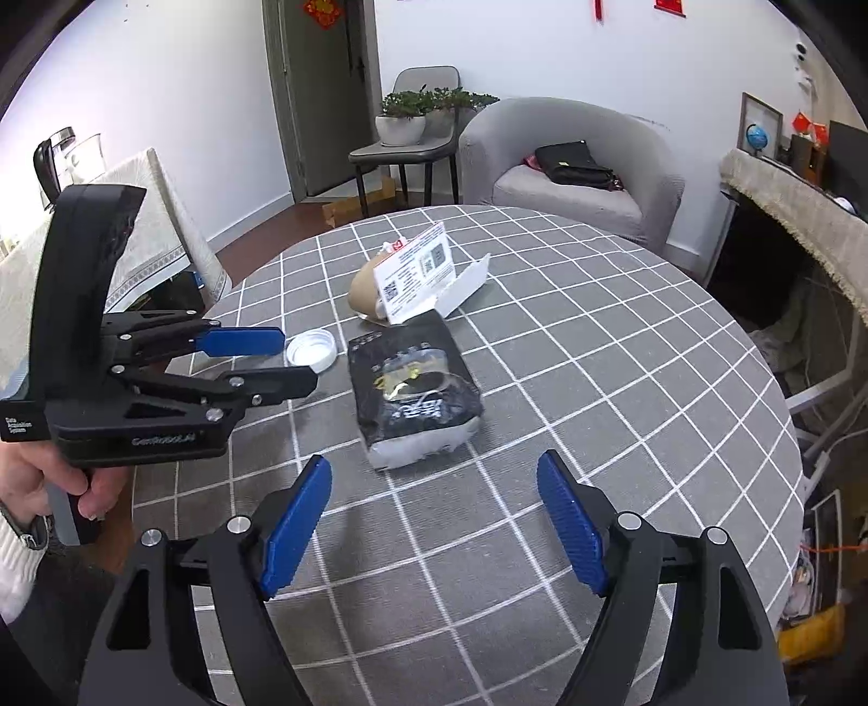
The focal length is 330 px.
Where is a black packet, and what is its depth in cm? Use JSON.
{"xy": [414, 391], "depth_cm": 14.0}
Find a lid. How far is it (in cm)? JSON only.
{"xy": [312, 350], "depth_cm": 19.9}
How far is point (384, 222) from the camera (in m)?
0.34
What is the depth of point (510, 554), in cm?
11.7
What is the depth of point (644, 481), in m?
0.13
